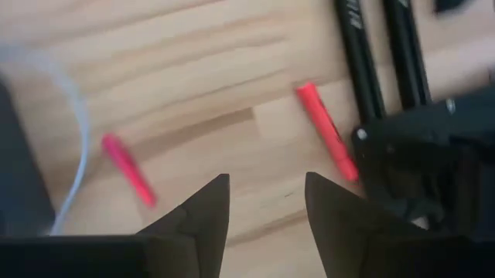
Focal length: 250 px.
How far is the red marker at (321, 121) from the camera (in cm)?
28.3
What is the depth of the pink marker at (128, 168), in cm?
26.2
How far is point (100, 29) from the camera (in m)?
0.25
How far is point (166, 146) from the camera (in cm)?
27.2
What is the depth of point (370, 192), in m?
0.28
